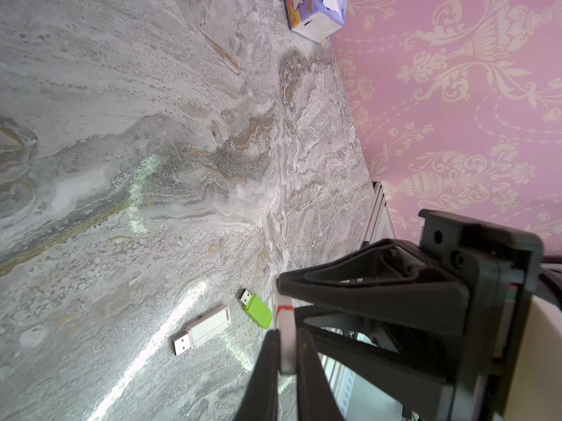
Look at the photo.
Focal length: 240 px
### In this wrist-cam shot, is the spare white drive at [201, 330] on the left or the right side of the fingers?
left

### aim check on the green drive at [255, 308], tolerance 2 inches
no

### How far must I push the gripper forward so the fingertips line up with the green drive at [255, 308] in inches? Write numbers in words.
five inches

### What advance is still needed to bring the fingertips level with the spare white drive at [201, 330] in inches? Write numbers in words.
three inches

